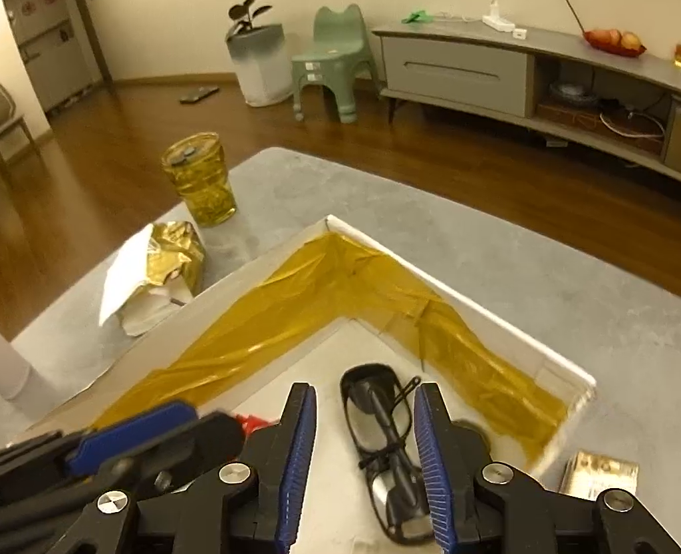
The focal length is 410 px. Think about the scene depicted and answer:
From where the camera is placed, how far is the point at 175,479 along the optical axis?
0.344ft

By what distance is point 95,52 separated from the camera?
392.3cm

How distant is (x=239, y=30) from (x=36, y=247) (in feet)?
5.33

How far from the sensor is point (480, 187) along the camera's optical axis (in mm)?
1311

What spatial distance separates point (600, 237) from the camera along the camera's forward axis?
3.418 ft

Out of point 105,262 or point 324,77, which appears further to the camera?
point 324,77

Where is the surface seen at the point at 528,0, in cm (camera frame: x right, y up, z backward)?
(70.3, 107.2, -119.2)

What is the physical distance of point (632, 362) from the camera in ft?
0.95

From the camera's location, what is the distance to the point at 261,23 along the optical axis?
213.7cm

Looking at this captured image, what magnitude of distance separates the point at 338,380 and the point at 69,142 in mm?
3835

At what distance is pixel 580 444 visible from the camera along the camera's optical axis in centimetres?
25.6

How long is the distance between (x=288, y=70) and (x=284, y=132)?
0.54 m

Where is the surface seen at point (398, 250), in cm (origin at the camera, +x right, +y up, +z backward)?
(6.4, 3.0, -44.9)

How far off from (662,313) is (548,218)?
910mm

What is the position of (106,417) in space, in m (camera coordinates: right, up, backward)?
(-0.173, -0.101, -0.254)

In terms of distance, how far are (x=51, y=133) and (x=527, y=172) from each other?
4610 millimetres

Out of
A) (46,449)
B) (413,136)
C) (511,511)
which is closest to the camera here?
(511,511)

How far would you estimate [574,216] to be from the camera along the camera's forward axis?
1126 mm

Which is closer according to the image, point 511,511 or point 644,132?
point 511,511

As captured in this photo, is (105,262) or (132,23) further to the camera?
(132,23)

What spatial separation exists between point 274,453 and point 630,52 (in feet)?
5.04

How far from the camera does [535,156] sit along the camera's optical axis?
1.39 m

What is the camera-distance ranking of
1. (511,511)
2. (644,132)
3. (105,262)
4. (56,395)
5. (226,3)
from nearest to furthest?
(511,511)
(56,395)
(105,262)
(644,132)
(226,3)
